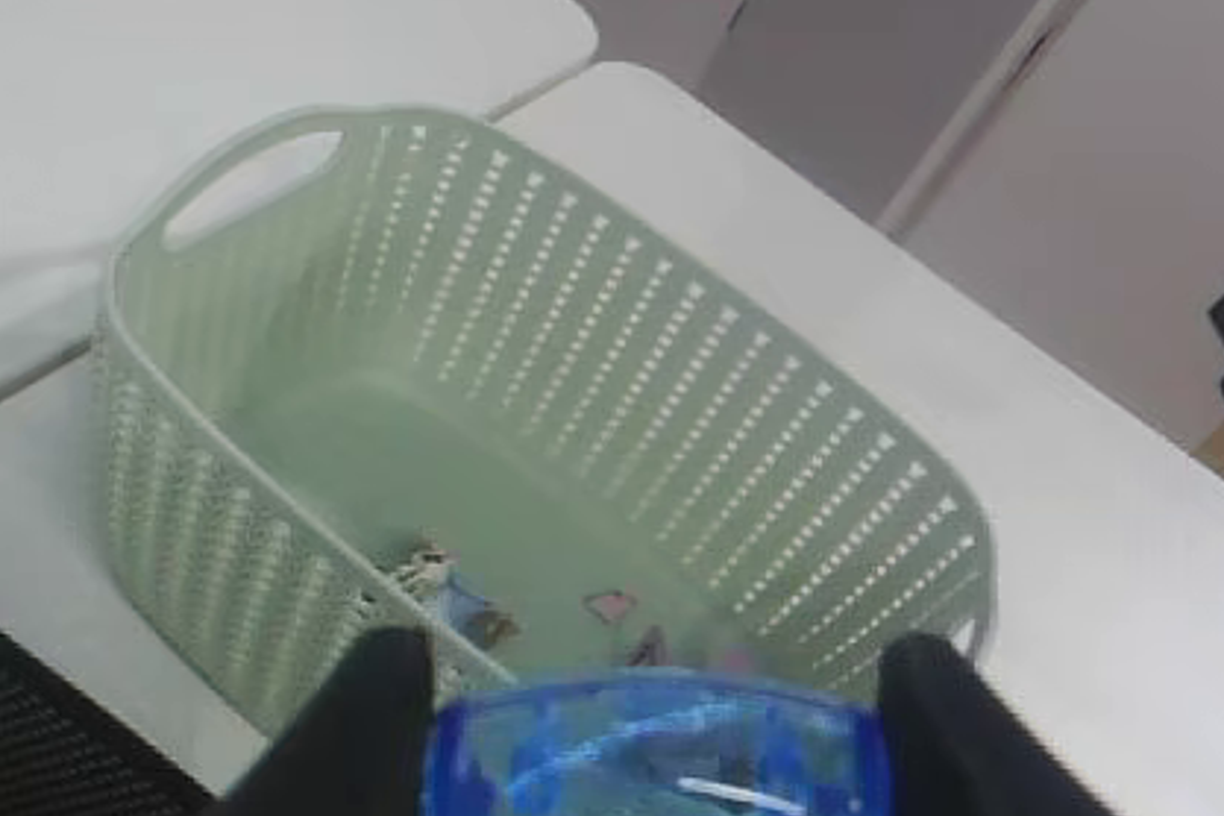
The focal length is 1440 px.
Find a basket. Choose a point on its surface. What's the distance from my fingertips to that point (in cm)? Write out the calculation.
Where the fingertips would meet: at (655, 741), depth ≈ 12.0 cm
Basket: at (432, 341), depth ≈ 44.8 cm
Ahead = object depth − fingertip depth = 44.8 − 12.0 = 32.8 cm
Right of the fingertips ≈ -6.3 cm
Down from the fingertips ≈ -3.8 cm
Total distance = √(ahead² + right² + down²) = √(32.8² + (-6.3)² + (-3.8)²) = 33.6 cm
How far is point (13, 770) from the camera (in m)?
0.244
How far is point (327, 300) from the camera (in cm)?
42.7
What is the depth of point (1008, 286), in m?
1.478
